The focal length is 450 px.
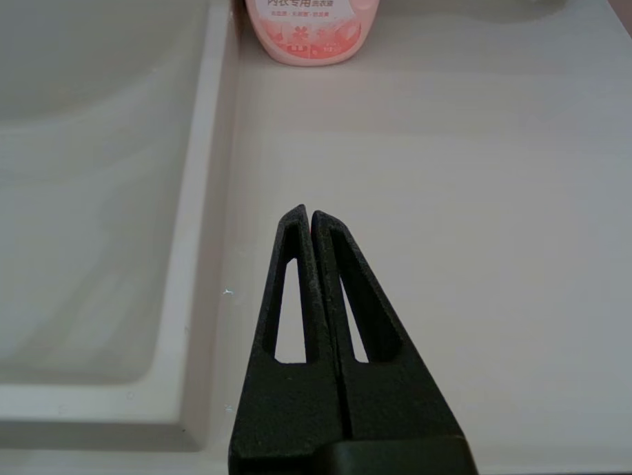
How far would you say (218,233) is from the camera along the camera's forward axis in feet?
0.94

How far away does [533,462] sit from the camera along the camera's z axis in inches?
9.54

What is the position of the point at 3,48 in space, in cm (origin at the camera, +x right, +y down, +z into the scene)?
(-27.5, -16.6, 36.6)

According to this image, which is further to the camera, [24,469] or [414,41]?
[414,41]

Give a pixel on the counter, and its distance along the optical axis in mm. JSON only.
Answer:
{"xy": [492, 235], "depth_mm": 315}

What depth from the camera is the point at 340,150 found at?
345mm

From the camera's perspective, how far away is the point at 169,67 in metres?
0.38

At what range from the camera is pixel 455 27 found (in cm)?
43.3

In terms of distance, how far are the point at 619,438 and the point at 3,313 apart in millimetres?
407

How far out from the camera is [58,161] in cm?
38.3

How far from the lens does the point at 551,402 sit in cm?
25.9

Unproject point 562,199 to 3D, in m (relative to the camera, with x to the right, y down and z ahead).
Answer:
(0.177, -0.028, 0.335)

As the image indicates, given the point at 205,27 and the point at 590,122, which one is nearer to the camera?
the point at 205,27

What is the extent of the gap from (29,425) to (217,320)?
0.11 m

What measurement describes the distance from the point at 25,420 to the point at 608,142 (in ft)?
1.42

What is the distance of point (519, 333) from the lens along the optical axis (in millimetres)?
279

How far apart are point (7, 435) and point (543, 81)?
465 millimetres

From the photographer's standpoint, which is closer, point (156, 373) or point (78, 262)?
point (156, 373)

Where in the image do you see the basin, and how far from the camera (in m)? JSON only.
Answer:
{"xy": [32, 269], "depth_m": 0.326}
